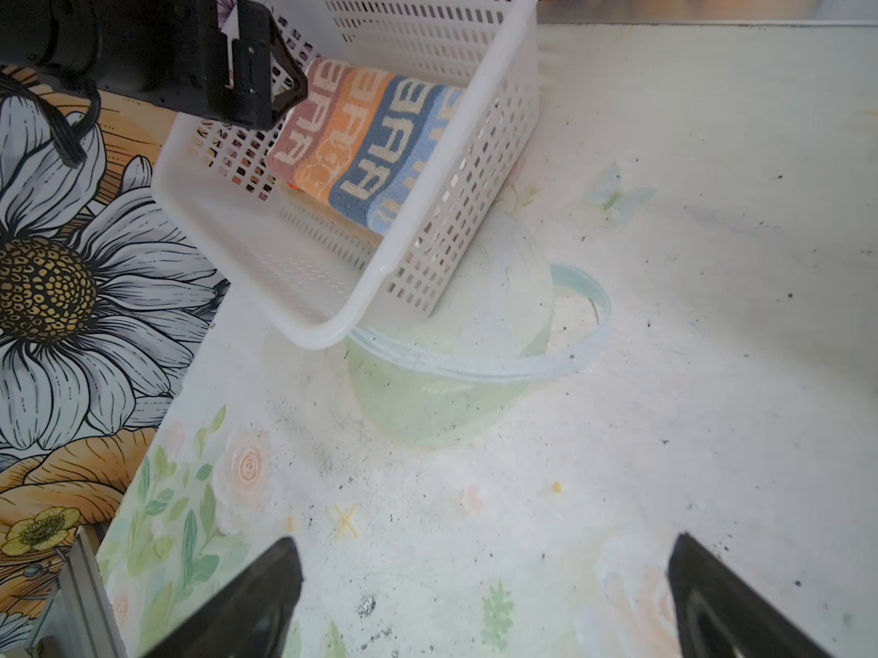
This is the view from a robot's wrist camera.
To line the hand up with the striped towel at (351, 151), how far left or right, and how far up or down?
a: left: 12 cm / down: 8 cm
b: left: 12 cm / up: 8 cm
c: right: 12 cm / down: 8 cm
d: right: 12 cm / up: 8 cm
b
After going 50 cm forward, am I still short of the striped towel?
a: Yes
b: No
b
